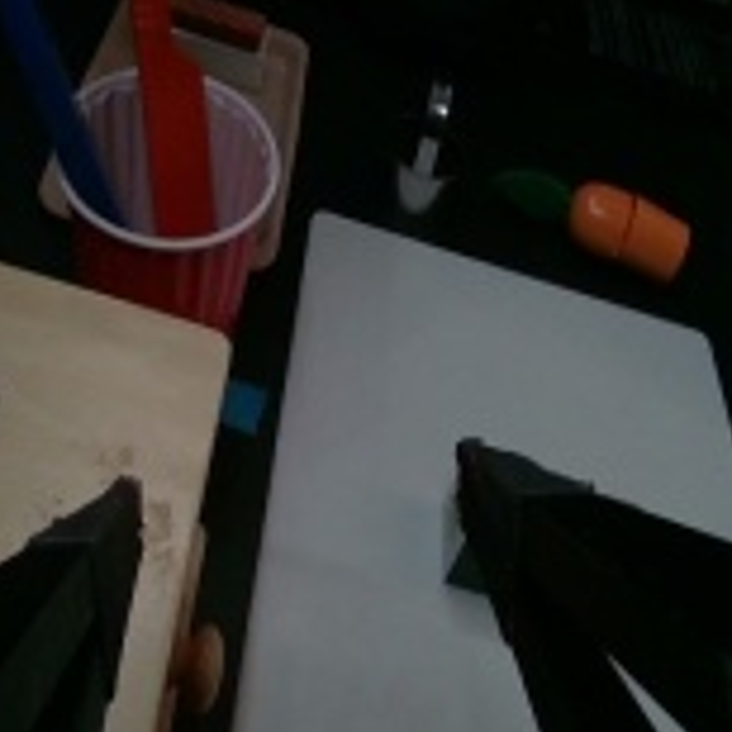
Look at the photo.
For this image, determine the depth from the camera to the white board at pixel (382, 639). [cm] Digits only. 34.2
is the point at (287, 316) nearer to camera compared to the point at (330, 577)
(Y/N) N
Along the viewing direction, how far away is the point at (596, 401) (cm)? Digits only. 46.2
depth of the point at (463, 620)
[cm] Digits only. 35.8
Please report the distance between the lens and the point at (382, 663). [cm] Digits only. 33.5
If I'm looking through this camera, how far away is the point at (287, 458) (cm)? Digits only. 38.1
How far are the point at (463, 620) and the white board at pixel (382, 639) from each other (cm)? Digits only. 4.2
